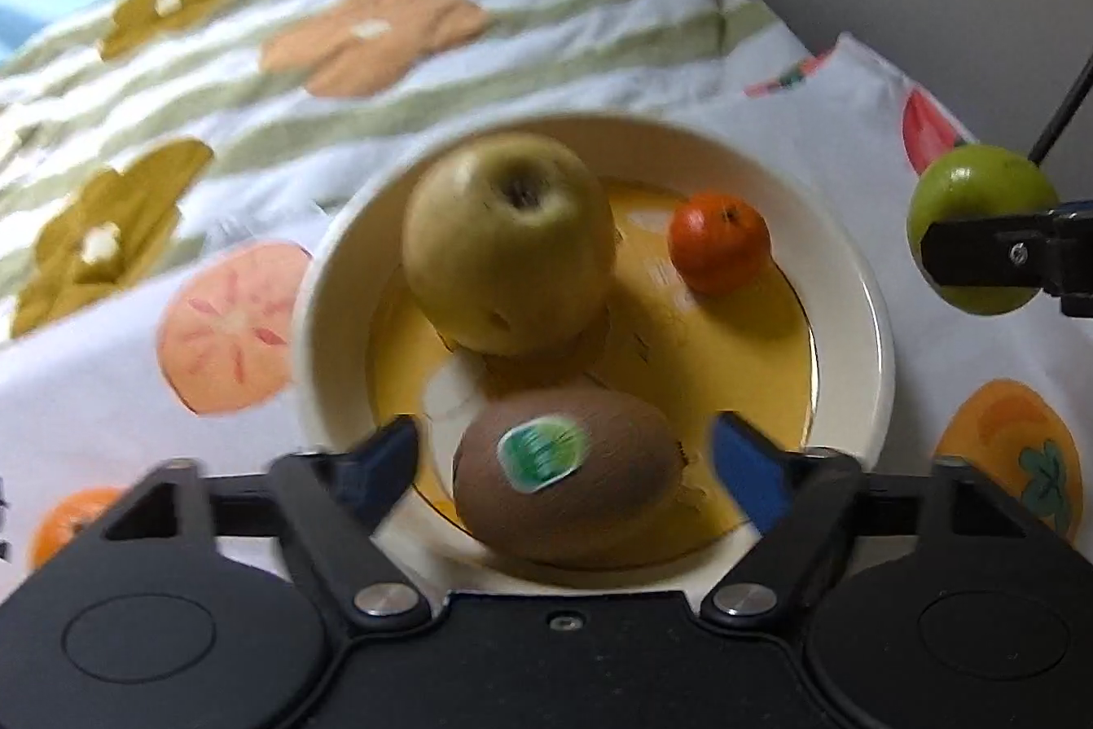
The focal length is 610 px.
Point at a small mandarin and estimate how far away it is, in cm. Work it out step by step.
Pixel: (719, 241)
Edge pixels: (694, 194), (742, 289)
Apparent span = √((742 − 694)² + (289 − 194)²) = 106 px
Actual span ≈ 3.9 cm
Depth = focal length × actual span ÷ apparent span = 610 × 3.9 ÷ 106 = 22.4 cm
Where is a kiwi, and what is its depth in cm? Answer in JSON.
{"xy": [565, 475], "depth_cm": 14.9}
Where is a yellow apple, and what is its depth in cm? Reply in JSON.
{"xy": [508, 243], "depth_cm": 17.4}
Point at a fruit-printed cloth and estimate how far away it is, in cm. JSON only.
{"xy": [887, 104], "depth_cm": 29.0}
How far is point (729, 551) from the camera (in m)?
0.163
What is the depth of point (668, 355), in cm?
21.3
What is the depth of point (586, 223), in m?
0.185
